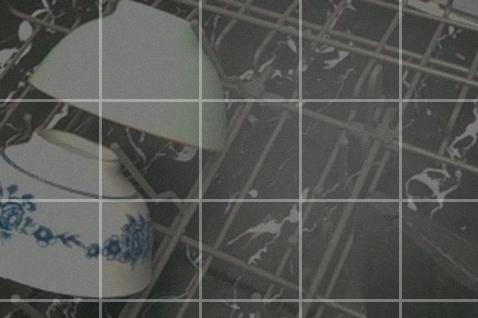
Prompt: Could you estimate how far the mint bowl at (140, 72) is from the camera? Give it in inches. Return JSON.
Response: {"value_in": 13.9}

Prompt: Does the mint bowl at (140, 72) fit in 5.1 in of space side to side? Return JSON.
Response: {"value": true}

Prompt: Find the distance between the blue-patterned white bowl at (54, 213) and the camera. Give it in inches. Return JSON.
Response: {"value_in": 12.4}

